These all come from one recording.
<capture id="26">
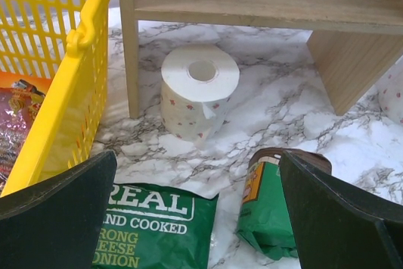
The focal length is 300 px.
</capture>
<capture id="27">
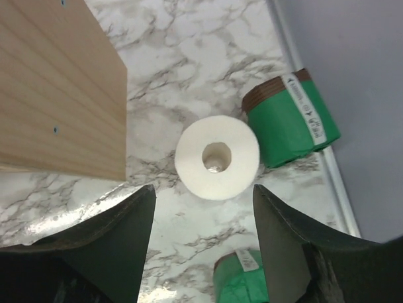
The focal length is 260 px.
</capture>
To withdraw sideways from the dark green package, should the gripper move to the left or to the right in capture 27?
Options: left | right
left
